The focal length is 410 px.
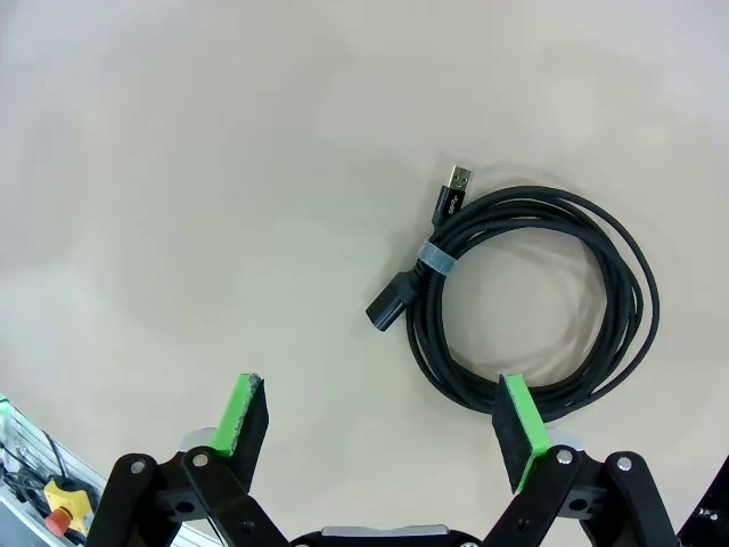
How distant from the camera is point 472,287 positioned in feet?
0.753

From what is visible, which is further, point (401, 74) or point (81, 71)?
point (81, 71)

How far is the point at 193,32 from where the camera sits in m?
0.233

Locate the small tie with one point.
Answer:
(435, 258)

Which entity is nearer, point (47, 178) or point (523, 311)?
point (523, 311)

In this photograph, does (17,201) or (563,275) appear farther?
(17,201)

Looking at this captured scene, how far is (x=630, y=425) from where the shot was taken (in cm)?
22.4

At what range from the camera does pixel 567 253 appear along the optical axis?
0.714 ft

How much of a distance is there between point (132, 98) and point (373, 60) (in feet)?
0.583

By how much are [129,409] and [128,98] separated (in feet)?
0.799

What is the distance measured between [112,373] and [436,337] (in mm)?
256

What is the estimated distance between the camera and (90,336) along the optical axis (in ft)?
0.928

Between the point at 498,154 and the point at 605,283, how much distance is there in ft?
0.310

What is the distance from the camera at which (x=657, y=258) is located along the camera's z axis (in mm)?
208

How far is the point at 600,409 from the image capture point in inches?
8.92

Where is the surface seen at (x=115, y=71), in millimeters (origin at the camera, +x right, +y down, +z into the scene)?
(-194, -163, 247)

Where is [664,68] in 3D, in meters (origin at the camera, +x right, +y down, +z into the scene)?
(0.190, -0.136, 0.187)

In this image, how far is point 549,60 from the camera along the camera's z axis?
20.1 cm
